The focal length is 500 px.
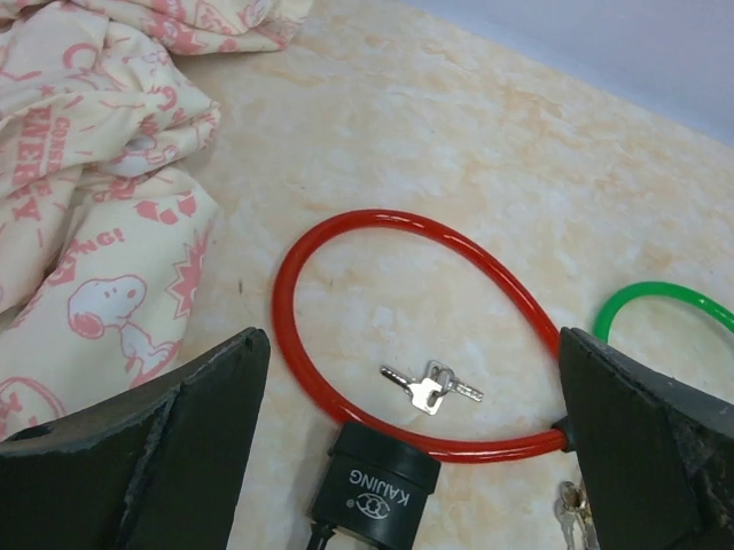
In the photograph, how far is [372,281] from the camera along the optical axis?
33.3 centimetres

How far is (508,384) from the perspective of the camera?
32.3cm

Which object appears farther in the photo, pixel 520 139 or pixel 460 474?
pixel 520 139

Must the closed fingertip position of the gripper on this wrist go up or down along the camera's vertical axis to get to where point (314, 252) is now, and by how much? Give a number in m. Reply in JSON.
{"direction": "up", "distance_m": 0.034}

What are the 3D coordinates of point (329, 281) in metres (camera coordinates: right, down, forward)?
(-0.023, 0.004, 0.323)

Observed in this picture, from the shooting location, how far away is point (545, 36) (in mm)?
563

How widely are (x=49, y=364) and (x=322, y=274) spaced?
156 millimetres

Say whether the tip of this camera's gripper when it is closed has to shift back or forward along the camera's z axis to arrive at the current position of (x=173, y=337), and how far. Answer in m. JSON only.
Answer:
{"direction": "forward", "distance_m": 0.105}

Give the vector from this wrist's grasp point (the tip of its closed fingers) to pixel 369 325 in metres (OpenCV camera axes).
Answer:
(-0.012, 0.013, 0.166)

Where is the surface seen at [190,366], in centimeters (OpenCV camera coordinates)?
(-3.9, 2.0, 11.4)

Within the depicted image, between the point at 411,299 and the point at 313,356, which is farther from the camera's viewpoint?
the point at 411,299

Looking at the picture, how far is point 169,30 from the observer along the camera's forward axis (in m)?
0.330

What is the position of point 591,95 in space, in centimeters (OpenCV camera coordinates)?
(26.5, -21.3, 56.2)

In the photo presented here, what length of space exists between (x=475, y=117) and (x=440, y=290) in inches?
8.14

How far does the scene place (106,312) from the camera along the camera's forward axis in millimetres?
226

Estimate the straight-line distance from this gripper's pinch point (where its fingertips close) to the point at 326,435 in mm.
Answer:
145

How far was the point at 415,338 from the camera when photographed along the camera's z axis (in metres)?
0.320

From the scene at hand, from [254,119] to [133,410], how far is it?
32.1 centimetres

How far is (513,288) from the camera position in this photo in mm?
358

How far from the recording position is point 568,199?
1.462ft

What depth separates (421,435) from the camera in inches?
11.13

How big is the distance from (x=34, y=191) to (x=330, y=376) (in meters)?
0.169

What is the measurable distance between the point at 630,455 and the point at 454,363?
22.7 centimetres

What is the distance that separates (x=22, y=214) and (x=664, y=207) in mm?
531

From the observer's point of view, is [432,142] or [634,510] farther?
[432,142]

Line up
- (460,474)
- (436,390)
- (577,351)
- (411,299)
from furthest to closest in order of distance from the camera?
(411,299), (436,390), (460,474), (577,351)

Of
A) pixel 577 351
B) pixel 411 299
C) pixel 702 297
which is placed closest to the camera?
pixel 577 351
